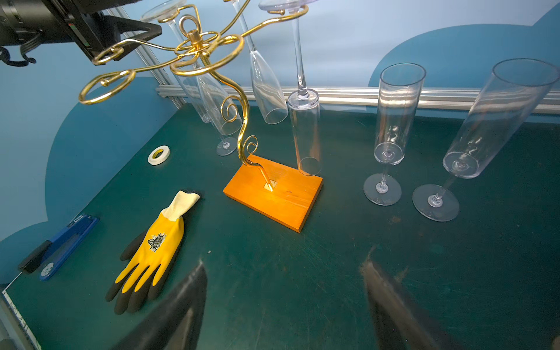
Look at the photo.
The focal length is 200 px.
(1) If I tell the robot to shift its gripper leftward in the camera frame, will that help it reach the yellow glove?
(A) yes
(B) no
Solution: A
(2) To approach the yellow glove from its side facing toward the gripper, should you come in from the right or left, in the camera's view?
(A) left
(B) right
Solution: B
